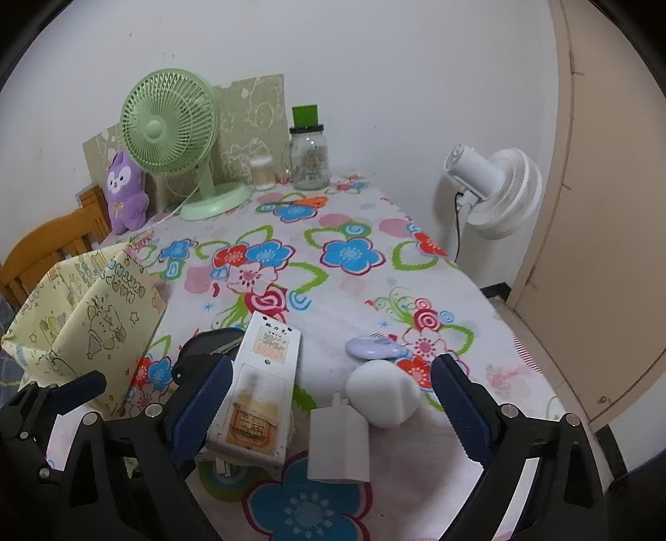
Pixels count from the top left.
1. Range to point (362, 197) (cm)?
47.3 cm
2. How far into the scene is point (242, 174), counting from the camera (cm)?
59.0 cm
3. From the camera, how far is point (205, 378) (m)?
0.080 m
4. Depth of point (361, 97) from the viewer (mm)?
519 mm
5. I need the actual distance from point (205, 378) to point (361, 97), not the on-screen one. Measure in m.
0.683 m
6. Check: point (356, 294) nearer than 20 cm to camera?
no
